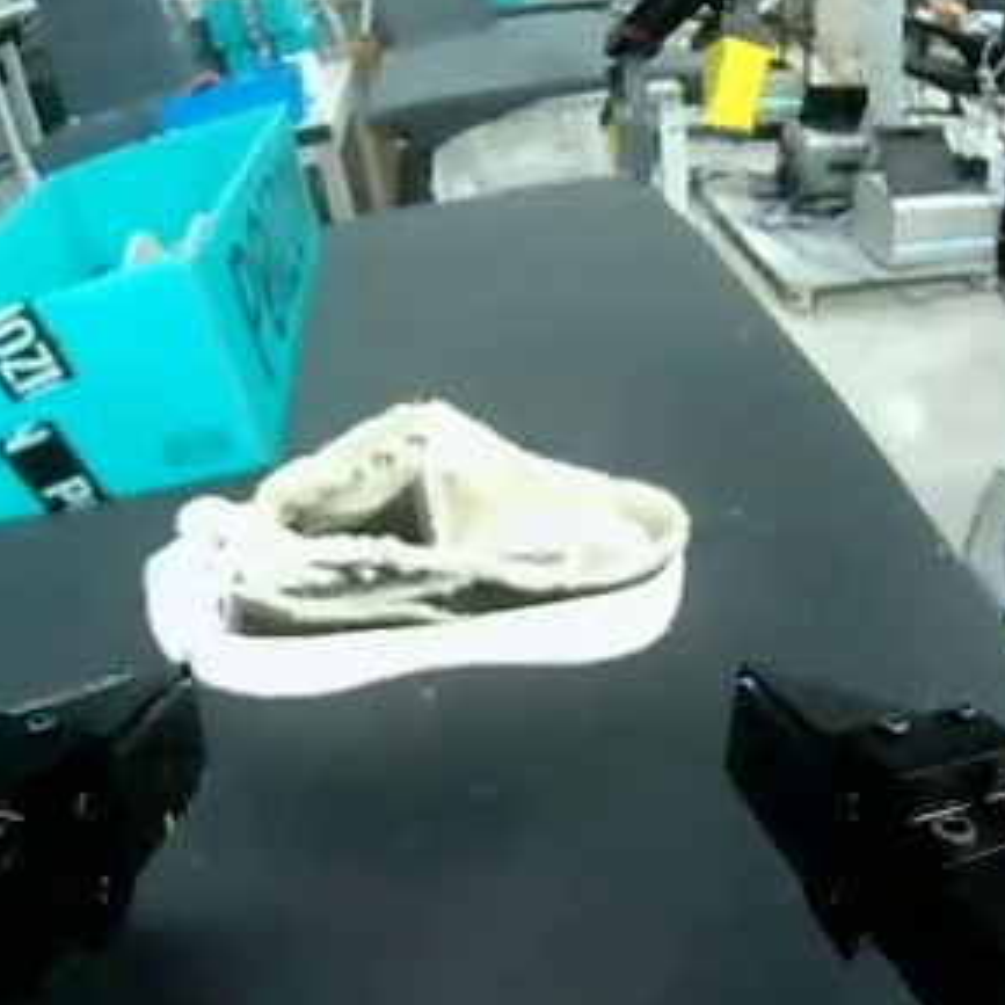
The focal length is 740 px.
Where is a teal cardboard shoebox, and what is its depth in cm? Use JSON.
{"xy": [106, 349], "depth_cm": 40.4}
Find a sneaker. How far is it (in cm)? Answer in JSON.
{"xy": [339, 585], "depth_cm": 29.8}
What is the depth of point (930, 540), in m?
0.334
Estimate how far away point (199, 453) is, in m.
0.459
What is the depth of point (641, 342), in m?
0.525
